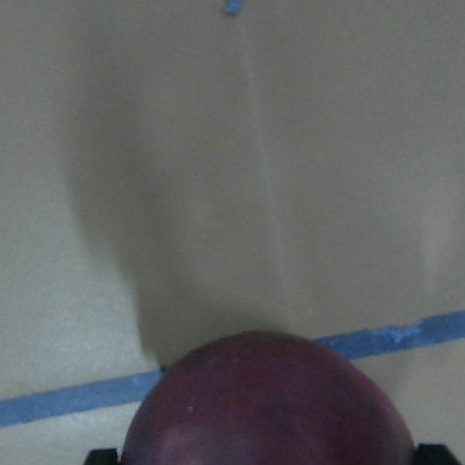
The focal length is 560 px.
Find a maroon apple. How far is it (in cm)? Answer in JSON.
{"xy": [264, 447], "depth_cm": 11.6}
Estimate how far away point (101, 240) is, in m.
0.156
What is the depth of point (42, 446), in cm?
18.1
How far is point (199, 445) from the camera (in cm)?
12.3
